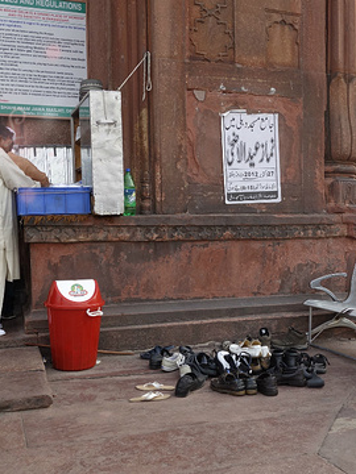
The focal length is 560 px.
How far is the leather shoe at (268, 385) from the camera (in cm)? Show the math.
Opposite edges: (267, 371), (267, 396)
Real size across the line of sight ≈ 17.1 cm
Size in pixels = 396 − 371 = 25 px
Depth = focal length × real size / size in pixels = 560 × 17.1 / 25 = 383.0 cm
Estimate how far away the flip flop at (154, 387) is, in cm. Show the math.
Opposite edges: (135, 386), (174, 386)
Real size across the line of sight ≈ 27.3 cm
Size in pixels = 174 − 135 = 39 px
Depth = focal length × real size / size in pixels = 560 × 27.3 / 39 = 392.0 cm
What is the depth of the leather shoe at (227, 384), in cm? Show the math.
Opposite edges: (210, 380), (245, 386)
Real size across the line of sight ≈ 24.1 cm
Size in pixels = √((245 − 210)² + (386 − 380)²) = 36 px
Depth = focal length × real size / size in pixels = 560 × 24.1 / 36 = 374.9 cm
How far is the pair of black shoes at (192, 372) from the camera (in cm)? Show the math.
Opposite edges: (189, 346), (183, 397)
Real size across the line of sight ≈ 36.3 cm
Size in pixels = √((189 − 183)² + (397 − 346)²) = 51 px
Depth = focal length × real size / size in pixels = 560 × 36.3 / 51 = 398.6 cm
